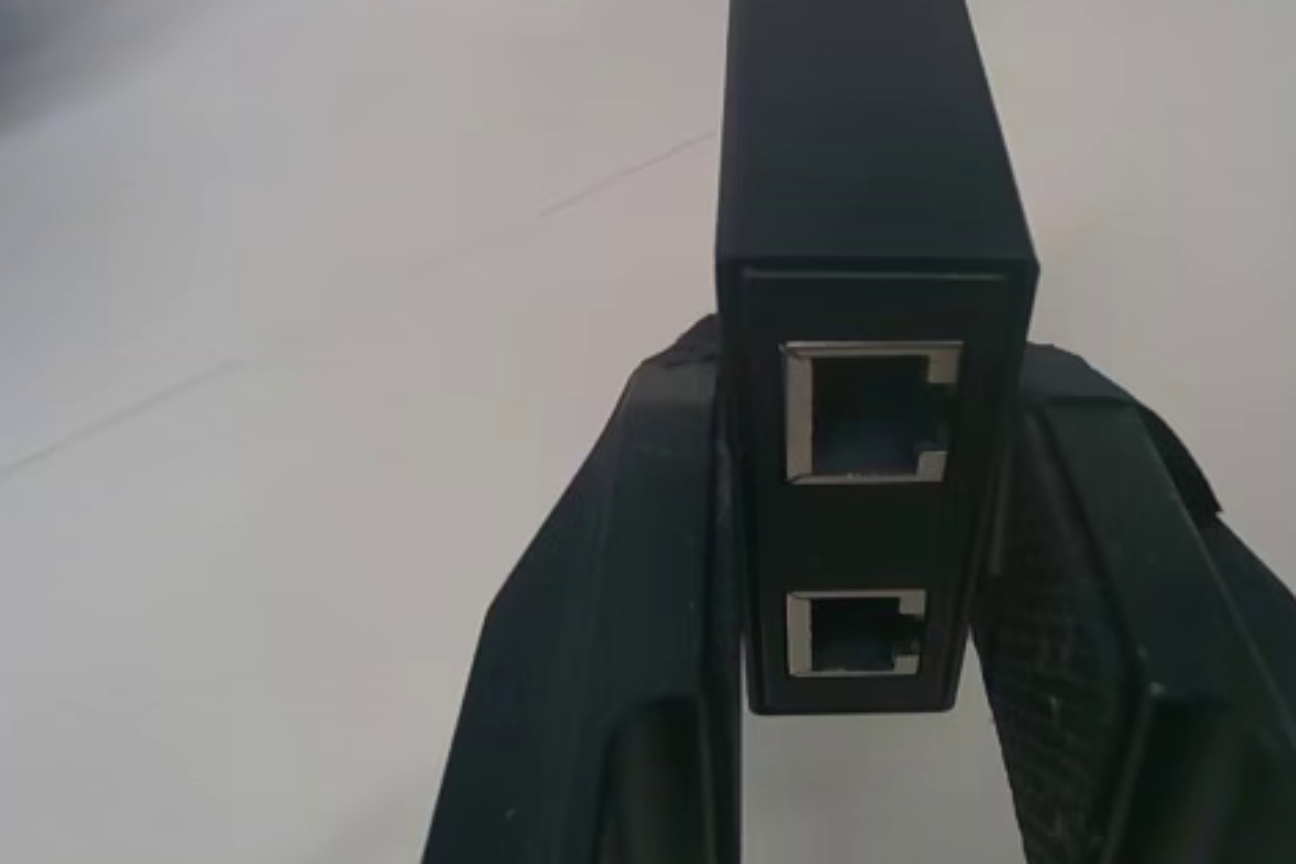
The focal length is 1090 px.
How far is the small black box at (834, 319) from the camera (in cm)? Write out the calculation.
Actual span ≈ 2.0 cm
Edges: (719, 319), (1030, 319)
Apparent span = 1030 − 719 = 311 px
Depth = focal length × actual span ÷ apparent span = 1090 × 2.0 ÷ 311 = 7.0 cm
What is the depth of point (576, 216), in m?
0.243
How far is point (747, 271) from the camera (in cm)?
7.0
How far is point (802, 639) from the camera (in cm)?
8.7
